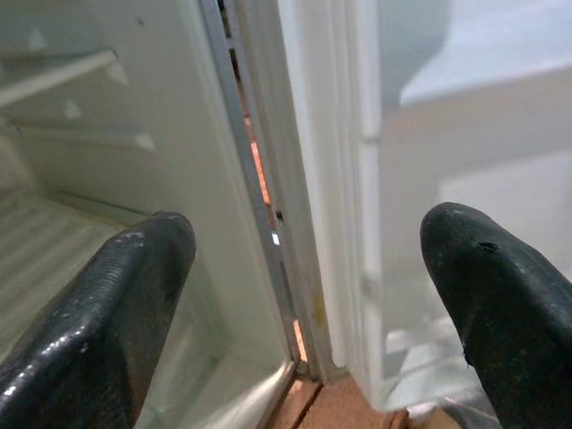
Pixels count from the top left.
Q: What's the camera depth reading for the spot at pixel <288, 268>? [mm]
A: 404 mm
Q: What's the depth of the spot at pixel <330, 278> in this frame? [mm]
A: 362 mm
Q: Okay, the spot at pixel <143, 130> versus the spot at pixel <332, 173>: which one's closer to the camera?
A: the spot at pixel <332, 173>
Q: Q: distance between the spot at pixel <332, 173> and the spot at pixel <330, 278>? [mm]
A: 134 mm
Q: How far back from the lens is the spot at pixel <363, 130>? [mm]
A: 210 mm
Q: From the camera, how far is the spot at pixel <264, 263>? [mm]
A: 410 mm
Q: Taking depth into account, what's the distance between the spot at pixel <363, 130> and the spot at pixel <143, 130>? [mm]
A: 234 mm
